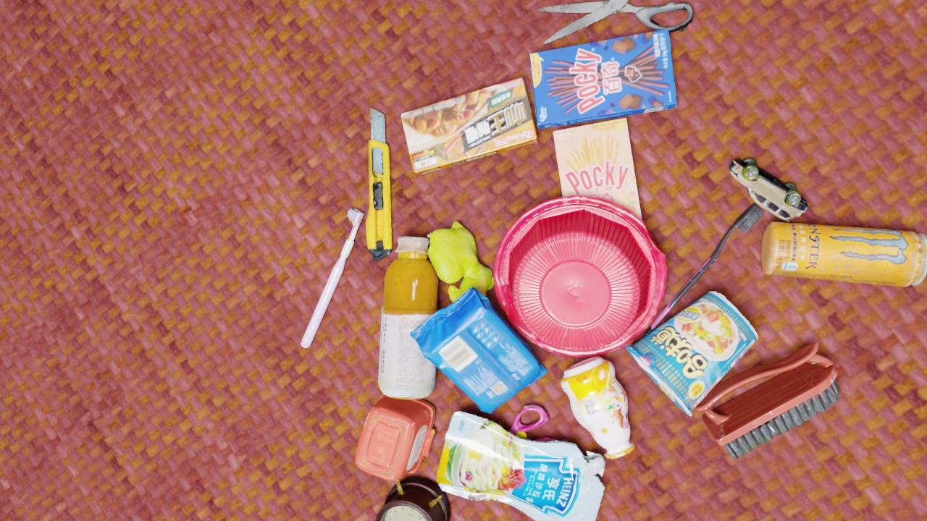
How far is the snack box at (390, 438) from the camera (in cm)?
78.8
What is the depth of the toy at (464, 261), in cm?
77.7
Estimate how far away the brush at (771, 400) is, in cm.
70.6
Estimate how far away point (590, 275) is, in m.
0.69
